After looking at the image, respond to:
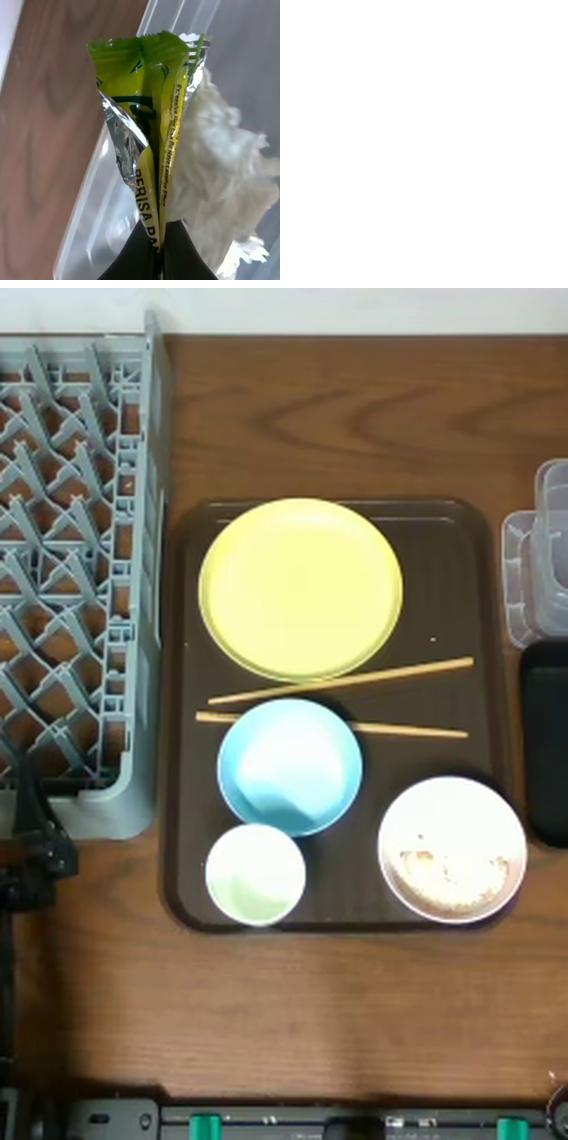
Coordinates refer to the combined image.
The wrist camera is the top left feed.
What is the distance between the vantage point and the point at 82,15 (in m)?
0.28

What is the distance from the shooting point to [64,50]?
0.954ft

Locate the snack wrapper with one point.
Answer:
[147, 117]

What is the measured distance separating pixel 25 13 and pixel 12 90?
0.09 meters

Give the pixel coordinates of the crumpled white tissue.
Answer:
(221, 179)

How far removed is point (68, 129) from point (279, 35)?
9.23 inches

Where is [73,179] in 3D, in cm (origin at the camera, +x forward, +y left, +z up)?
(30.3, 7.7, -4.6)

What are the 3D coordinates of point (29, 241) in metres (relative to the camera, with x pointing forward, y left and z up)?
(0.342, 0.145, -0.134)

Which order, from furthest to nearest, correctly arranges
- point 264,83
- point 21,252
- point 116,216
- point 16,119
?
point 21,252
point 16,119
point 116,216
point 264,83

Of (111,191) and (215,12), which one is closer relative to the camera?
(215,12)

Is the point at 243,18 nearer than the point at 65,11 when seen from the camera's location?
Yes

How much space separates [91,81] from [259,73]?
0.561 feet

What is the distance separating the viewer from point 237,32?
0.706 ft

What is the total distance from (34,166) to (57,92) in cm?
9.9

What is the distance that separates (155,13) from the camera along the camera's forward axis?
0.24 m

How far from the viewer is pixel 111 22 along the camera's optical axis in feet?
0.86

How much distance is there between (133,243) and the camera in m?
0.07

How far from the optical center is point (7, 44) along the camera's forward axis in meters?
0.30

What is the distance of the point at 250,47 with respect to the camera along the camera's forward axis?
21.2cm
